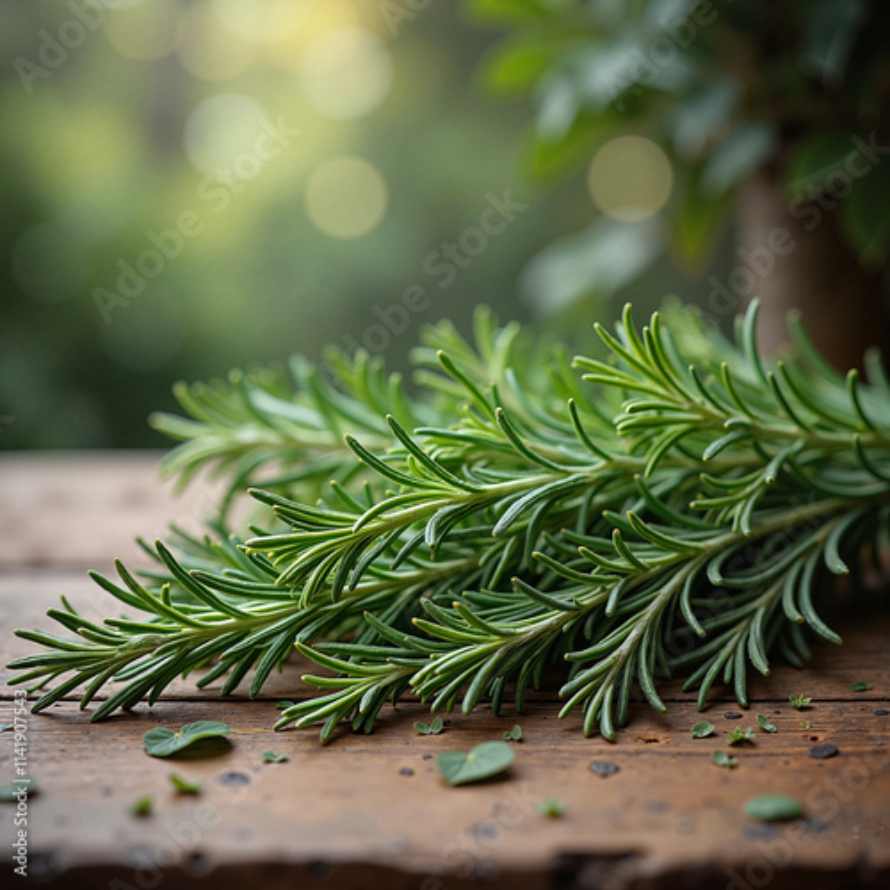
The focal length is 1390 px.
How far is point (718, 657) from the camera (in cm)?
27.1
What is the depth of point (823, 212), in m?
0.365
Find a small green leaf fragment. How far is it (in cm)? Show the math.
Pixel: (180, 737)
Endpoints: (145, 744), (226, 725)
Size in pixels = √((226 - 145)² + (744 - 725)²) = 83 px
Real size ≈ 1.6 cm
Distance = focal length × real size / size in pixels = 1390 × 1.6 / 83 = 26.8 cm
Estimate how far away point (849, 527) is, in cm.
29.0
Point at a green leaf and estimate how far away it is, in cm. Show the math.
Pixel: (591, 262)
Endpoints: (524, 292), (664, 232)
Size in pixels = √((664 - 524)² + (292 - 232)²) = 152 px
Real size ≈ 4.7 cm
Distance = focal length × real size / size in pixels = 1390 × 4.7 / 152 = 43.0 cm
